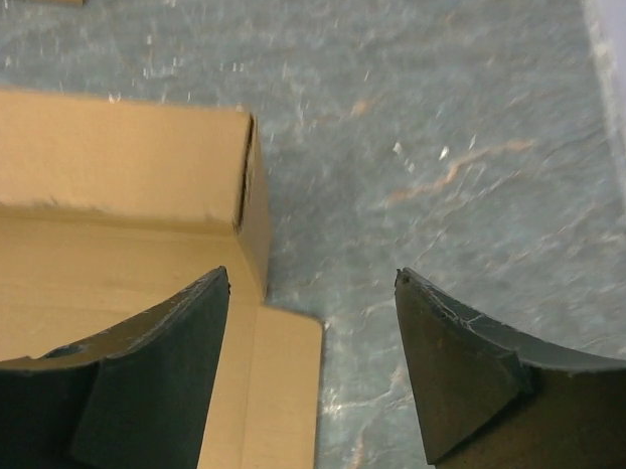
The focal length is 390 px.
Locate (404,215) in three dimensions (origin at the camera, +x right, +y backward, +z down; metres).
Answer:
(0.086, -0.372, -0.018)

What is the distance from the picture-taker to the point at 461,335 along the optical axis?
0.085 m

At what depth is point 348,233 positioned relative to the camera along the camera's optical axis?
36.5 centimetres

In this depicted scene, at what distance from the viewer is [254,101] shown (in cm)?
39.2

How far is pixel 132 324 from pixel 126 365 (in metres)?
0.026

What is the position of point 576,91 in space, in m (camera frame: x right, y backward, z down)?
(0.286, -0.420, -0.156)

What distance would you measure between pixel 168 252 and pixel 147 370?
28.8 cm

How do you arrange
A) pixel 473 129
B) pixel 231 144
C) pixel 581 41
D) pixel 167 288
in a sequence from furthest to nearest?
pixel 581 41 → pixel 473 129 → pixel 167 288 → pixel 231 144

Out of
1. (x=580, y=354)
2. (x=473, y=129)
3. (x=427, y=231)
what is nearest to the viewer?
(x=580, y=354)

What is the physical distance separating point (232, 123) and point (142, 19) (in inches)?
12.38

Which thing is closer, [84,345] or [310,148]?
[84,345]

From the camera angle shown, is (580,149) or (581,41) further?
(581,41)

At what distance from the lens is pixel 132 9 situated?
1.347 ft

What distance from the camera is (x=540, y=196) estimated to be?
15.21 inches

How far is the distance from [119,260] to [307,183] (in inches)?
7.16

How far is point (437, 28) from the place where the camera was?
1.405ft

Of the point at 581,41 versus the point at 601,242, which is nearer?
the point at 601,242

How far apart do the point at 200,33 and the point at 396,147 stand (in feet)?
0.773

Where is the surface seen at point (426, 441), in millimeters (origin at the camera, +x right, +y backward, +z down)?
(33, -112, 59)

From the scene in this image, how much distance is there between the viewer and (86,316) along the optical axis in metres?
0.331

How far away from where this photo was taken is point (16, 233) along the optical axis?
34.5cm

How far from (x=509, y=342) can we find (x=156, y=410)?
74mm

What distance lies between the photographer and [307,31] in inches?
16.41
